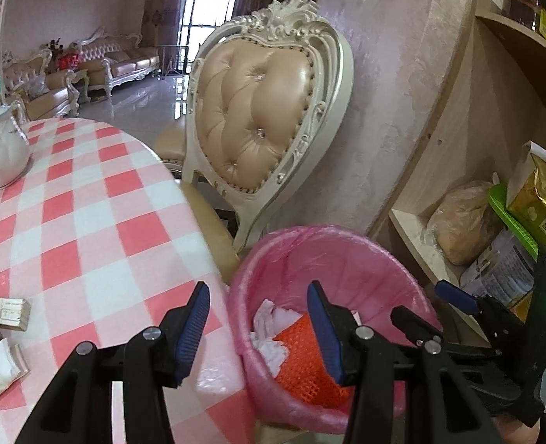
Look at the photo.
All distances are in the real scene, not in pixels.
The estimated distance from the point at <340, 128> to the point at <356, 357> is 17 inches.
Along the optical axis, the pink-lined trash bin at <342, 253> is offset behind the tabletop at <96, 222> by 3 inches.
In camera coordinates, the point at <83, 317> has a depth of 6 inches.
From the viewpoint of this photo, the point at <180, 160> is 37 inches away.
